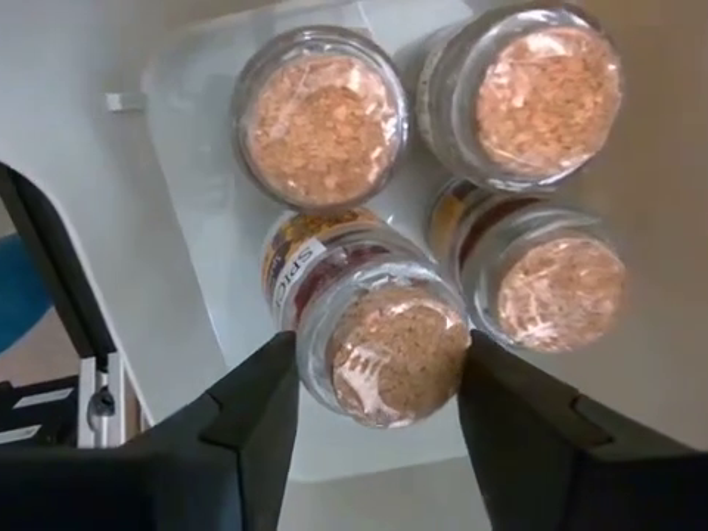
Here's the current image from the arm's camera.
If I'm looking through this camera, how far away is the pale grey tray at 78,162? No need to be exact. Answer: 11 cm
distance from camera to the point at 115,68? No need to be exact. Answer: 13 cm
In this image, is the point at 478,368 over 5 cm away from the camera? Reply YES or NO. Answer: YES
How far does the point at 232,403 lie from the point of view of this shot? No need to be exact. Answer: 7 cm
